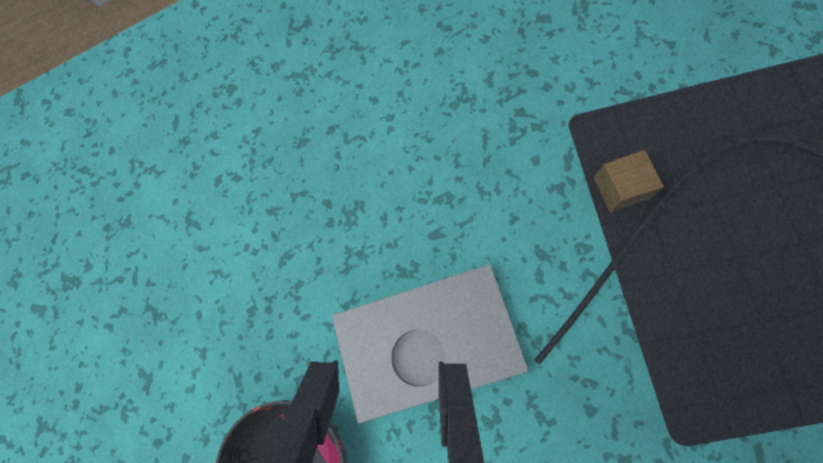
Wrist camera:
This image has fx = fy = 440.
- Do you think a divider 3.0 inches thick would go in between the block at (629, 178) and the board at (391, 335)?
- yes
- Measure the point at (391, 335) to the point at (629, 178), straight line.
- about 8.9 inches
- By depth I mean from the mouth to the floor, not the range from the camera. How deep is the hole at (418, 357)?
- about 0.4 inches
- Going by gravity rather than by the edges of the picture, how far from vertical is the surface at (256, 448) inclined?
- about 43°
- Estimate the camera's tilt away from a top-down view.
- about 16°
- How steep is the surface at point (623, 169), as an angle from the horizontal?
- about 0°
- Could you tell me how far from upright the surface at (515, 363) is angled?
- about 90°
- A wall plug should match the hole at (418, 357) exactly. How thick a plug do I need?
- about 1.7 inches
